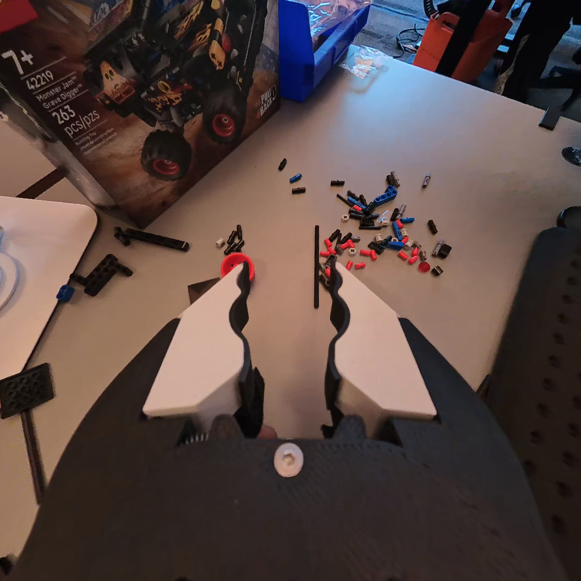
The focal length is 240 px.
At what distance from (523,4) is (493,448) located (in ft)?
10.647

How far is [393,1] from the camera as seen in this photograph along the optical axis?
6.655ft

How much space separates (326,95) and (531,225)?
1.058ft

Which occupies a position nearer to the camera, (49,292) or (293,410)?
(293,410)

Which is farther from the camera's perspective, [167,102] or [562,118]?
[562,118]

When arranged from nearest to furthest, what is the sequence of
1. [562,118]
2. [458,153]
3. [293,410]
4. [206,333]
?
[206,333], [293,410], [458,153], [562,118]

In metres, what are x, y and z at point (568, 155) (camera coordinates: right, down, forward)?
(0.364, -0.177, 0.319)

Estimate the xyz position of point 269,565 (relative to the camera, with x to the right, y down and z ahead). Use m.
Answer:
(-0.003, 0.042, 0.037)

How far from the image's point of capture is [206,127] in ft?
0.862

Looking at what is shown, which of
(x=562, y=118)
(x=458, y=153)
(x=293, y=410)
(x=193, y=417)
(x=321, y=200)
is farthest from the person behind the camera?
(x=562, y=118)

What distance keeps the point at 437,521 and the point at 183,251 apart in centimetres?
26.9

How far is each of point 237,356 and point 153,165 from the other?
244 mm

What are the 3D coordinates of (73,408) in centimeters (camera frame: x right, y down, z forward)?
(-17.8, 9.7, 20.0)

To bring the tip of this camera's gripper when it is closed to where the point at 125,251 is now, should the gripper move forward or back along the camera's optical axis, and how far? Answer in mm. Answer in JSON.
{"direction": "forward", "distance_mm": 106}

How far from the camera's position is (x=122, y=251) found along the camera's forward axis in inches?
10.17

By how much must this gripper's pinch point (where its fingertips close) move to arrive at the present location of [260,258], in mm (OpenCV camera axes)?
(-32, -18, 105)

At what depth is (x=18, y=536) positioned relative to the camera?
0.169 metres

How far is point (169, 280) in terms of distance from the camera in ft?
0.805

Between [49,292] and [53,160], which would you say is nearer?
[53,160]

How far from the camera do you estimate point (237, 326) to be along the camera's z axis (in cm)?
10.1

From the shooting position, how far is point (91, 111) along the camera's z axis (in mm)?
176

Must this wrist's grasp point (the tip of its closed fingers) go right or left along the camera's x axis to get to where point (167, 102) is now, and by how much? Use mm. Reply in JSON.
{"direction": "left", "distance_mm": 109}

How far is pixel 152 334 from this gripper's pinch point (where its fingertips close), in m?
0.156

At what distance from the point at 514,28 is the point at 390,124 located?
2.635 meters

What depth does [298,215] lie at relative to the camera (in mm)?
279

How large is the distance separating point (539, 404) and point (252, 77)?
41.6 cm

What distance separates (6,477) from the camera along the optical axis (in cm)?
18.2
